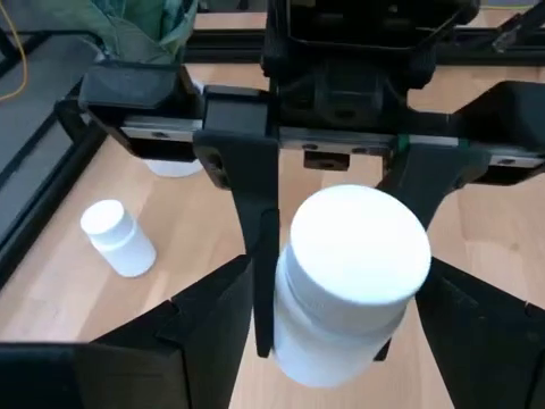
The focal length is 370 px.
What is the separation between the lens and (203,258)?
1.142 ft

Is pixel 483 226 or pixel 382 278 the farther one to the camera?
pixel 483 226

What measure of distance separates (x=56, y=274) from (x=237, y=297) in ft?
1.104

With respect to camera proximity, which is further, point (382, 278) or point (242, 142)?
point (242, 142)

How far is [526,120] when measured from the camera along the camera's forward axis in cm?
12.0

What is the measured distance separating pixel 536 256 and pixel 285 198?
0.237 meters

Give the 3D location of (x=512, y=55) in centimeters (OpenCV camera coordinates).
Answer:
(32.6, -20.3, 48.0)

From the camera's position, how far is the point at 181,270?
342 millimetres

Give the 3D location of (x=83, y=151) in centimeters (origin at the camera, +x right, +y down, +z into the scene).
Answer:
(-22.6, -6.3, 45.2)

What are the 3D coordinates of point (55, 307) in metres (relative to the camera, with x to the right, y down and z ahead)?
(-0.192, 0.091, 0.333)

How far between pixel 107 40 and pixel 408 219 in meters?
0.309

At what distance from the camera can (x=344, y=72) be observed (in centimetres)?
12.8

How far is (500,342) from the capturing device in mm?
64

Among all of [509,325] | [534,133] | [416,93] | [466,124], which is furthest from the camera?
[416,93]

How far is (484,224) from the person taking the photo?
336 millimetres

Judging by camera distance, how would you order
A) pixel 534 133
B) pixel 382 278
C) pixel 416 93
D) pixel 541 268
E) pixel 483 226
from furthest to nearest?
pixel 416 93 > pixel 483 226 > pixel 541 268 > pixel 534 133 > pixel 382 278

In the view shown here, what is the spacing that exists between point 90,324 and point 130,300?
0.036 meters

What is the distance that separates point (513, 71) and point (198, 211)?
459 millimetres

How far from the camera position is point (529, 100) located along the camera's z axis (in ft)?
0.400

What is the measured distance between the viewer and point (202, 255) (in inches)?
13.79

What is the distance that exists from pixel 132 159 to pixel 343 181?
0.253 metres

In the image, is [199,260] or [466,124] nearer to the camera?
[466,124]

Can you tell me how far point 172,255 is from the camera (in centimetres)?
35.4
